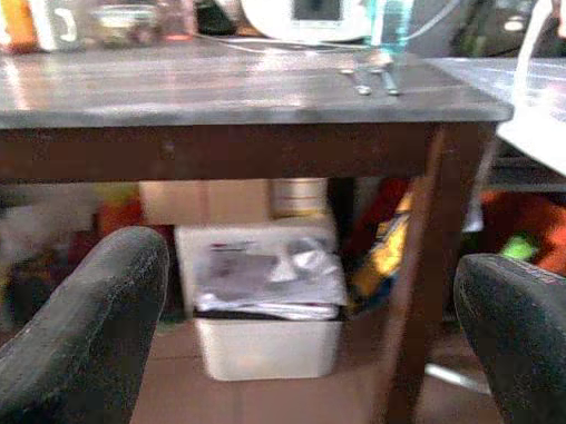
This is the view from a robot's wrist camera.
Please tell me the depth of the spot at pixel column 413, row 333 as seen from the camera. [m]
0.701 metres.
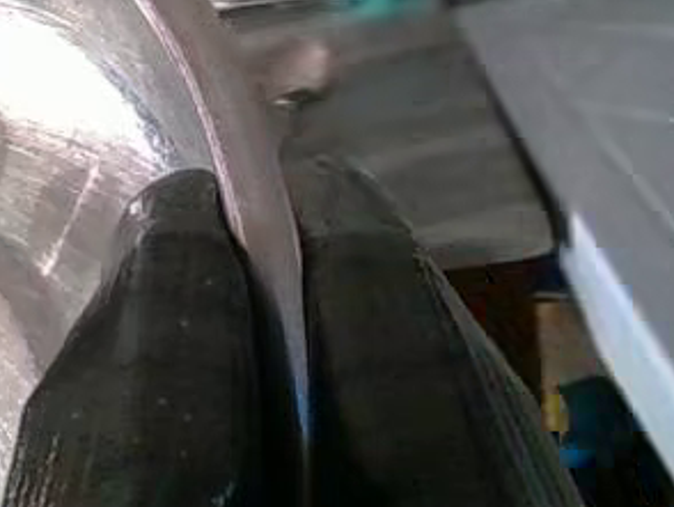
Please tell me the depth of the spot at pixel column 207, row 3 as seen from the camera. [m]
0.093 metres.
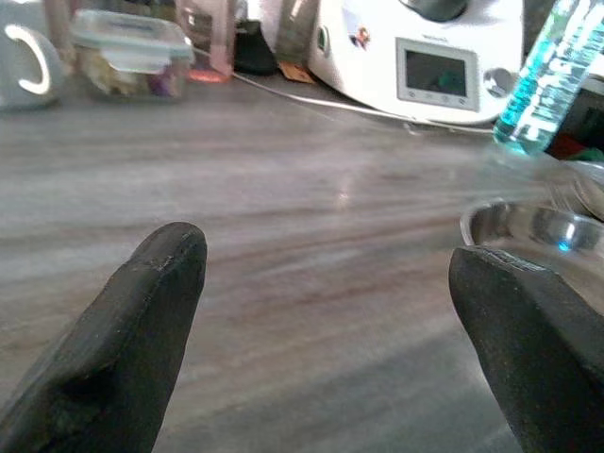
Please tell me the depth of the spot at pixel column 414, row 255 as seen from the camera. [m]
0.251 metres.
